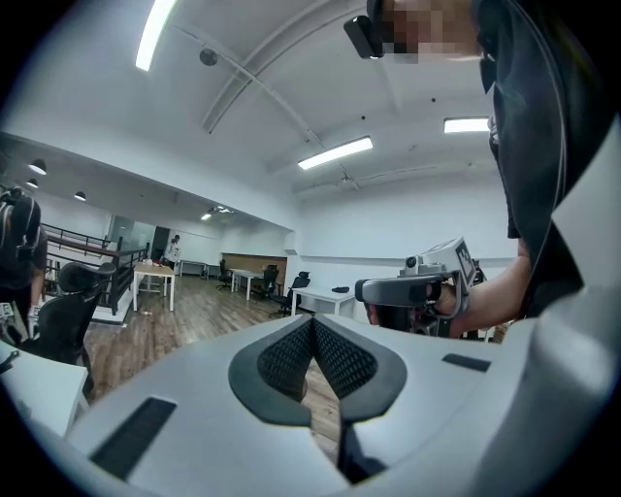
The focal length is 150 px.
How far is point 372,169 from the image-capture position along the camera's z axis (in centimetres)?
271.0

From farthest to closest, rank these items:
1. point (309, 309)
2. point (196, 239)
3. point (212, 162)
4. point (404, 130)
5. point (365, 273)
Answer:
point (196, 239) → point (309, 309) → point (365, 273) → point (212, 162) → point (404, 130)

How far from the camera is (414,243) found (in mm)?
2384

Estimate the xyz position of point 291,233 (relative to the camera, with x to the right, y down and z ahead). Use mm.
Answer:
(-475, -347, 4014)

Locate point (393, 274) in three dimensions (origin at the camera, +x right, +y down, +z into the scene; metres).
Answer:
(1.649, 0.552, 2.593)

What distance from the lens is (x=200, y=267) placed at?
5.71 metres

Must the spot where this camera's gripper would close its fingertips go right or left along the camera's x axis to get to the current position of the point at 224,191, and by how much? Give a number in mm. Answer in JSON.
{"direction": "left", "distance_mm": 1548}

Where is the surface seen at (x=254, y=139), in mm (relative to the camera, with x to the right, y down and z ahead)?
(-1010, -2001, 2296)

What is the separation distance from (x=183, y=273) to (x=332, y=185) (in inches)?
267.08

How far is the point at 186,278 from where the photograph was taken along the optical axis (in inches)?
203.03

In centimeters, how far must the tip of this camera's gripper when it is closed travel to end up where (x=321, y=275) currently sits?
348.5

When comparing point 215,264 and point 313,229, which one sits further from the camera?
point 215,264

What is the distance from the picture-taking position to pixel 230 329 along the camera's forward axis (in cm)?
207.6

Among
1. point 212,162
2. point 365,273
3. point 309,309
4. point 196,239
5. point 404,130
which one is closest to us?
point 404,130

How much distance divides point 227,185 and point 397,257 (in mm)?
3476

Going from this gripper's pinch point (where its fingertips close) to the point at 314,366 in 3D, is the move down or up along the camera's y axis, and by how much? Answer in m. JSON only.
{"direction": "down", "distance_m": 1.377}

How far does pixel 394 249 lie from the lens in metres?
2.59

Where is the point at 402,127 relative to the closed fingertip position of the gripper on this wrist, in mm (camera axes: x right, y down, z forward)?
(1403, -1844, 1514)

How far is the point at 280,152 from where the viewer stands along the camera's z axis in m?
2.66

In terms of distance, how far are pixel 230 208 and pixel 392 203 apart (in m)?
3.20

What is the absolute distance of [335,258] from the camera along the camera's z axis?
3.39 m

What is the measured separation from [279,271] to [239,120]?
3847 millimetres

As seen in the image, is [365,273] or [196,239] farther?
[196,239]

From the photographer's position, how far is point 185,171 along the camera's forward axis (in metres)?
1.80

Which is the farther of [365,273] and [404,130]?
[365,273]

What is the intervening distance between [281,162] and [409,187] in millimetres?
2769

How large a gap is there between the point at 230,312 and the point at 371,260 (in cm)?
323.3
